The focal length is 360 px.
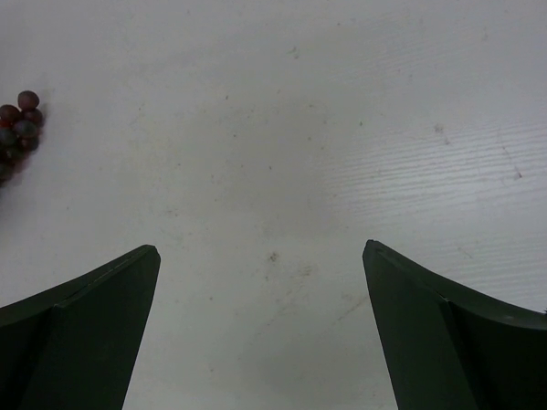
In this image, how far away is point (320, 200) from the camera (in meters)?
0.308

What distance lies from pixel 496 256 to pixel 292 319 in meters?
0.164

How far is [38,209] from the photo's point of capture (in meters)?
0.409

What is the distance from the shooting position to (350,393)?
0.930 feet

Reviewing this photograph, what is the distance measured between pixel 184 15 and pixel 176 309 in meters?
0.301

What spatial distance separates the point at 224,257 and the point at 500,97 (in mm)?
262

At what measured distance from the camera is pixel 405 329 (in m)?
0.100

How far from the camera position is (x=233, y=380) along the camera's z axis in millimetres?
315

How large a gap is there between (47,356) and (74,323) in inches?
0.44

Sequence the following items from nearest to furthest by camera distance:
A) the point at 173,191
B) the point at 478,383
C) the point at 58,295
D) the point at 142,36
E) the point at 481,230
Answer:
the point at 478,383 < the point at 58,295 < the point at 481,230 < the point at 173,191 < the point at 142,36

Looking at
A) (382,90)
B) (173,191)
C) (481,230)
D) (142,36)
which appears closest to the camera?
(481,230)

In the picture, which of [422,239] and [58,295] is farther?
[422,239]

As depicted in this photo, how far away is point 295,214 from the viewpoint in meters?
0.314

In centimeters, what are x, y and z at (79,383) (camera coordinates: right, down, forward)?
(-4.9, 4.6, 9.0)

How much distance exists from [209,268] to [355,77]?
21.5cm

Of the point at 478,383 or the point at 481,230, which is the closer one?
the point at 478,383

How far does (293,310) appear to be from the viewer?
0.305 meters

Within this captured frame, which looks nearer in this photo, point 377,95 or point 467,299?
point 467,299

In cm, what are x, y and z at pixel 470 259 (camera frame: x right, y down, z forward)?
(14.7, 4.1, 26.7)

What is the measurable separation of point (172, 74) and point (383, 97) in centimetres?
21.4

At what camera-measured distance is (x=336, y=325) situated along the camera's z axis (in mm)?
292

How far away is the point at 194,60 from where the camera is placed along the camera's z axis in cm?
36.5

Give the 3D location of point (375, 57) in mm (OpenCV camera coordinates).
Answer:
(88, -126, 306)
